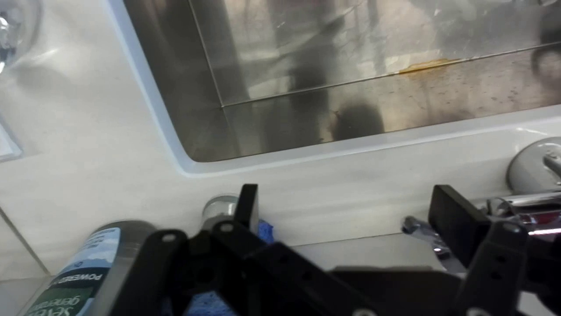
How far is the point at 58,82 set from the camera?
225mm

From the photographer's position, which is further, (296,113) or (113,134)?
(296,113)

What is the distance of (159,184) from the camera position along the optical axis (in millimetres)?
266

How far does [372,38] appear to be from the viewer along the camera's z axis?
0.364 metres

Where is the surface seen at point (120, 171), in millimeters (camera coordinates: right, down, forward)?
(-131, 10, 261)

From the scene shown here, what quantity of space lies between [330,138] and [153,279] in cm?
20.4

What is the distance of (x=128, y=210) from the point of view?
0.282m

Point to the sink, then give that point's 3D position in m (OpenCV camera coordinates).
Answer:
(184, 88), at (-0.093, -0.067, 0.303)

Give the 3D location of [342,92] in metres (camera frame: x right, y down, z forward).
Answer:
(0.068, -0.076, 0.365)

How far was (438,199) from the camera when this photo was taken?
15.2 cm

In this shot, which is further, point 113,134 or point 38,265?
point 38,265

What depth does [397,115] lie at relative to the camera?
28.1 centimetres

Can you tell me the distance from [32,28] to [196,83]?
0.161m

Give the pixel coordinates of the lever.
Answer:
(423, 230)

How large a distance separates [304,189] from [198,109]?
0.499 feet

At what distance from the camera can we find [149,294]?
84 mm

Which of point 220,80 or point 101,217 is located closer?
point 101,217

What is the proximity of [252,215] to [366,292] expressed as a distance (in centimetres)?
5.9

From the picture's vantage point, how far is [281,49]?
37.3 centimetres
